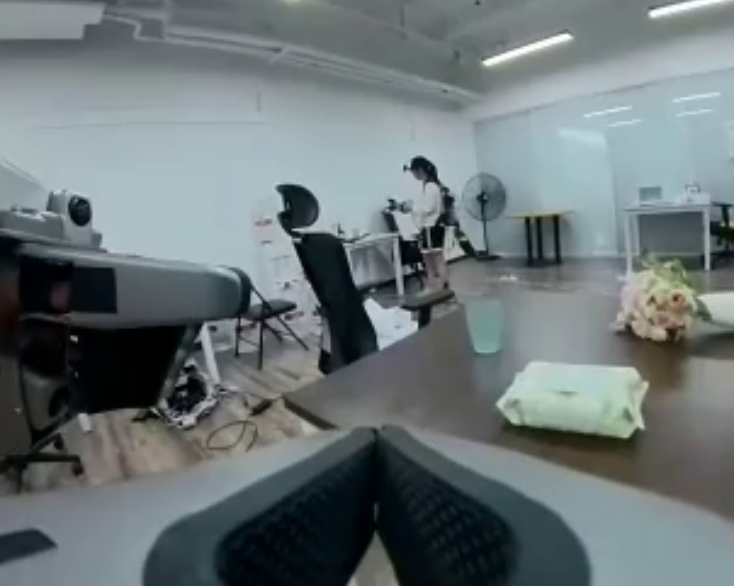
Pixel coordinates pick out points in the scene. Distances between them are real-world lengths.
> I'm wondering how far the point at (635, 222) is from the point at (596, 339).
roughly 4716 mm
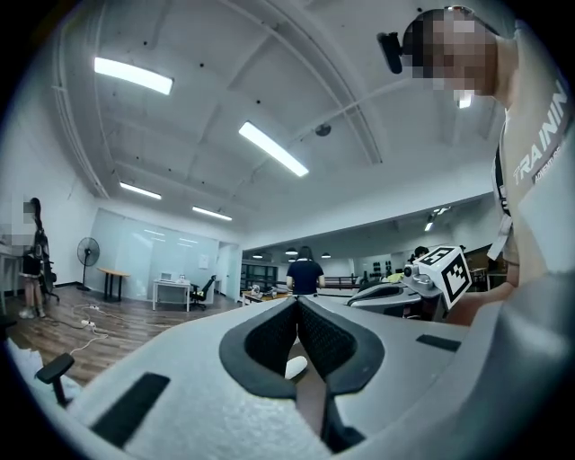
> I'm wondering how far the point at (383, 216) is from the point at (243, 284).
roughly 5205 mm
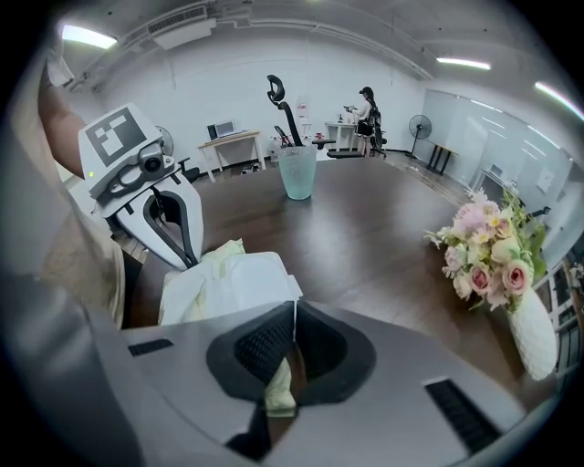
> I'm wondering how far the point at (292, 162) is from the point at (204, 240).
roughly 223 mm
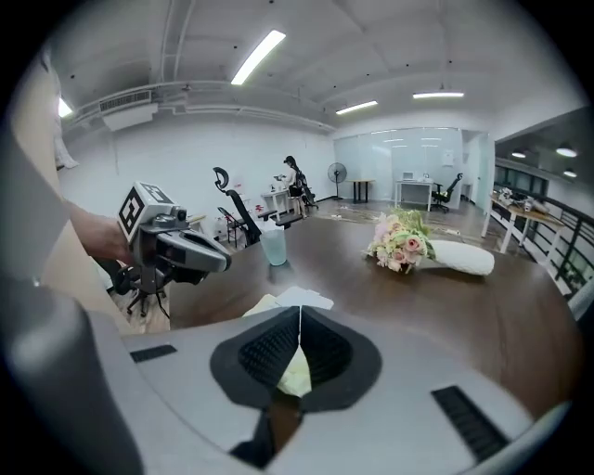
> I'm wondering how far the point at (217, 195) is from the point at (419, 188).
roughly 5458 mm
